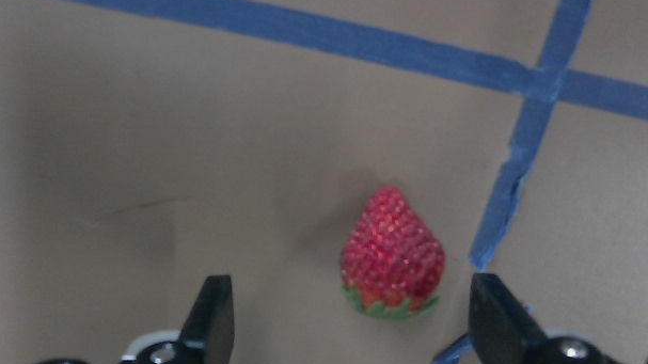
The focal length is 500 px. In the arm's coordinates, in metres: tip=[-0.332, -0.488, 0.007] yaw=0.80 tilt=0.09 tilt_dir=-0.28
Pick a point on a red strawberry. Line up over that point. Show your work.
Red strawberry: at (393, 255)
Going straight down, the gripper lands at: (351, 299)
Offset right in the image: about 0.010 m
Offset up in the image: about 0.023 m
Image right, in the arm's axes = (cos(yaw), sin(yaw)) = (cos(0.80), sin(0.80)) = (0.697, 0.717)
Image up, in the arm's axes = (-sin(yaw), cos(yaw)) = (-0.717, 0.697)
Move = offset right * image right + offset up * image up = 0.010 * (0.697, 0.717) + 0.023 * (-0.717, 0.697) = (-0.010, 0.023) m
New position = tip + move = (-0.332, -0.488) + (-0.010, 0.023) = (-0.342, -0.465) m
Length of the move = sqrt((-0.010)^2 + 0.023^2) = 0.025 m
Lined up before moving (within 0.02 m)? 0.025 >= 0.02, so no
